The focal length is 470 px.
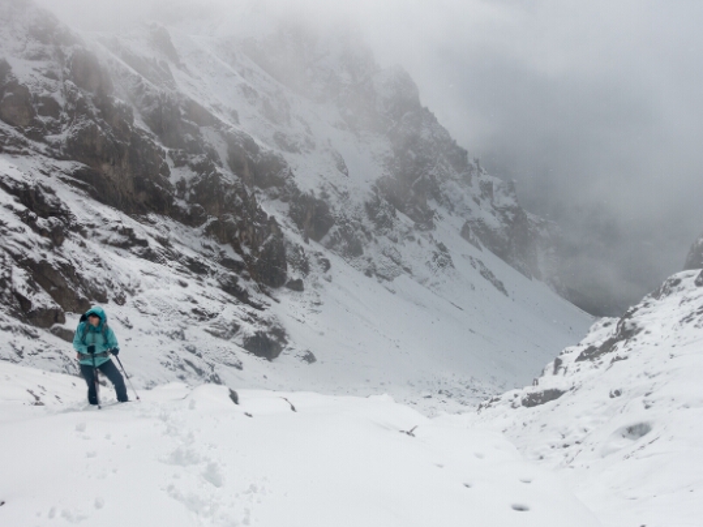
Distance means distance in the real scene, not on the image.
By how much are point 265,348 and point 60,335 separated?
20418 millimetres

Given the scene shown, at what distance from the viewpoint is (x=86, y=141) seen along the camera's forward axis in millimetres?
47625

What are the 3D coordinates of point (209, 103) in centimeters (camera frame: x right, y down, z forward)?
(-2369, -2656, 7860)

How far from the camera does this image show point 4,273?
90.1ft

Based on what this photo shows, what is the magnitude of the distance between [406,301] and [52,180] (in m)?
53.5

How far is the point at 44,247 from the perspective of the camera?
105ft

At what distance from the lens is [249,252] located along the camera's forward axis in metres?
59.6

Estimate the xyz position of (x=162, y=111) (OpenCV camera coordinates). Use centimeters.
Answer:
(-2402, -1927, 5988)

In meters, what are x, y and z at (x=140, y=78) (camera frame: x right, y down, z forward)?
(-27.03, -23.57, 60.28)

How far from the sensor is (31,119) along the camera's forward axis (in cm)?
4607

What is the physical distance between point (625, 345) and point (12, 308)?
111 feet

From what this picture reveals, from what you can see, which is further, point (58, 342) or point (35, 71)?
point (35, 71)

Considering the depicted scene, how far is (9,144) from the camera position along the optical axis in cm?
4304

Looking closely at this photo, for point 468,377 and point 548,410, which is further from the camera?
point 468,377

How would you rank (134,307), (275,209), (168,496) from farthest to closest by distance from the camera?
(275,209) → (134,307) → (168,496)

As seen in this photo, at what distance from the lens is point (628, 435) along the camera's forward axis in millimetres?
14136

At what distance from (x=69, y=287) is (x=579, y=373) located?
108 feet

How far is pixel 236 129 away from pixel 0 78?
3169cm

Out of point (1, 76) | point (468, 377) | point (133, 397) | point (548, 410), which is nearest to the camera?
point (133, 397)

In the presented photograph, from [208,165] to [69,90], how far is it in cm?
1628

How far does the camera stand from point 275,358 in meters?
47.3

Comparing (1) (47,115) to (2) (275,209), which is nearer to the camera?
(1) (47,115)

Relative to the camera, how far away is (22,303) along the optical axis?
27510 millimetres
